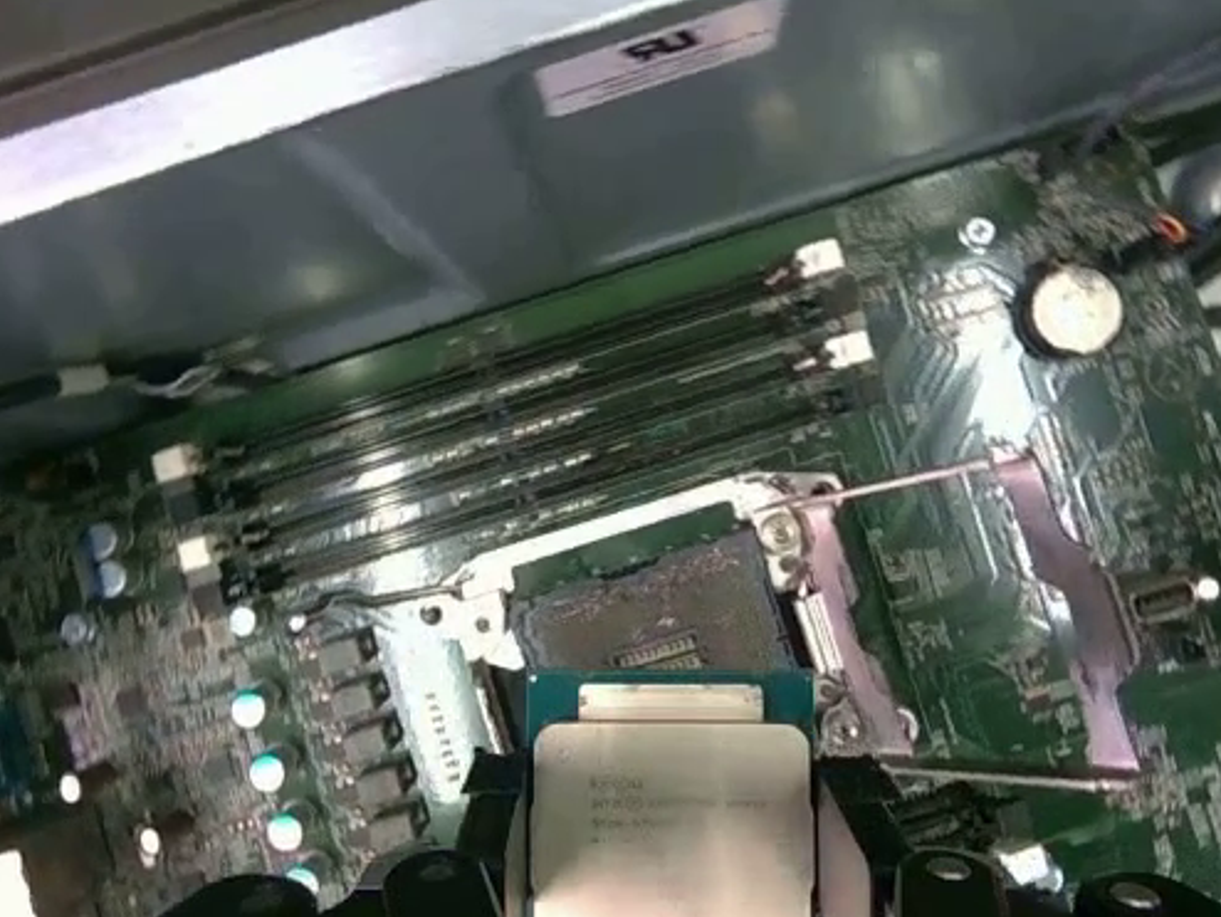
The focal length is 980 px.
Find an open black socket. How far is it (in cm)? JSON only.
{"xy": [638, 626], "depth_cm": 22.3}
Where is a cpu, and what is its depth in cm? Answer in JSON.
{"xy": [671, 829], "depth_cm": 14.4}
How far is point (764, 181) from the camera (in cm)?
20.0
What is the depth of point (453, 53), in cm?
8.1
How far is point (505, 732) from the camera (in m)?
0.225
